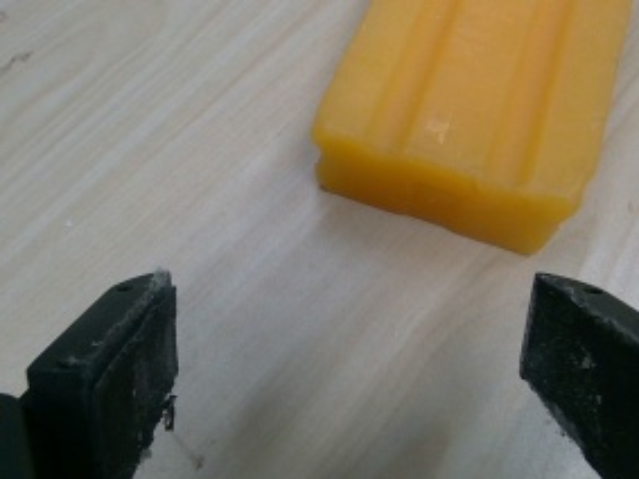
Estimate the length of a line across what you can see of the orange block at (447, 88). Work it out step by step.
Real span ~ 6.9 cm
Edges: (342, 57), (602, 135)
Span in the image = sqrt((602 - 342)**2 + (135 - 57)**2) = 271 px
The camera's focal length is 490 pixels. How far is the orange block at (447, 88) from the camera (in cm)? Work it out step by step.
Distance = focal length * real span / span in the image = 490 * 6.9 / 271 = 12.5 cm
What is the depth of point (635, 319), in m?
0.075
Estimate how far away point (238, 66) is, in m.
0.177
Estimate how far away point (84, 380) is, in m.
0.063
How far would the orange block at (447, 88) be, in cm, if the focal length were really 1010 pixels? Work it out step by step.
Distance = focal length * real span / span in the image = 1010 * 6.9 / 271 = 25.7 cm
